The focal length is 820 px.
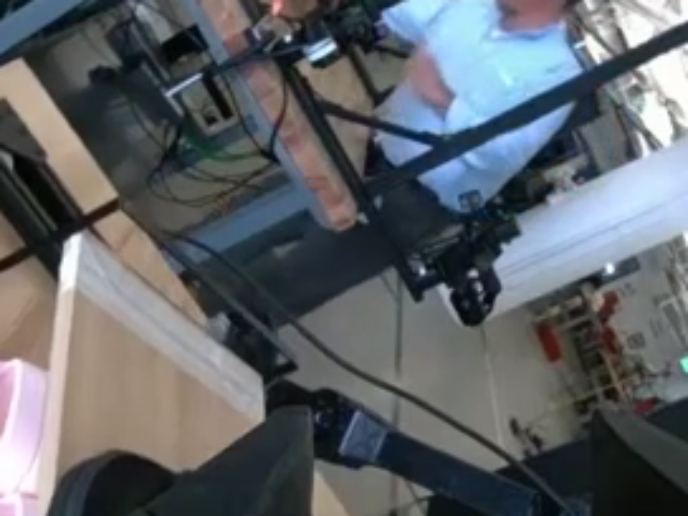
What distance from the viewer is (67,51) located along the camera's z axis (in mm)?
2551

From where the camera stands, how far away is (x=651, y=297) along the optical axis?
17.442ft

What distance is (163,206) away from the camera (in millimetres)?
2714

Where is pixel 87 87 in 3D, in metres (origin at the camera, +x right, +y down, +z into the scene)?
(-0.772, -0.512, 2.559)

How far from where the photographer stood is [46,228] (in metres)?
0.690

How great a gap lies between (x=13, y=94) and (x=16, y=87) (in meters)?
0.015

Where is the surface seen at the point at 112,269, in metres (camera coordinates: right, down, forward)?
(-0.137, 0.008, 0.496)

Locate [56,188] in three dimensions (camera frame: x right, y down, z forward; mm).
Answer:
(-245, -58, 723)

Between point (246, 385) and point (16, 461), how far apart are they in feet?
0.519

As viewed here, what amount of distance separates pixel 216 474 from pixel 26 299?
2.019 feet

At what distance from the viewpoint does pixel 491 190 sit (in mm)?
1926

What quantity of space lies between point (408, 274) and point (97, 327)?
149.9 cm

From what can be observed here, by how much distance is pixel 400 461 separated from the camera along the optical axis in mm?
723

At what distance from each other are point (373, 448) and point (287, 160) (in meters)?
1.064

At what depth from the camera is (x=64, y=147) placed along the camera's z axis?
31.26 inches

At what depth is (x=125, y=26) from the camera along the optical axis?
104.68 inches

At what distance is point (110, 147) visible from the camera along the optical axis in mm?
2516
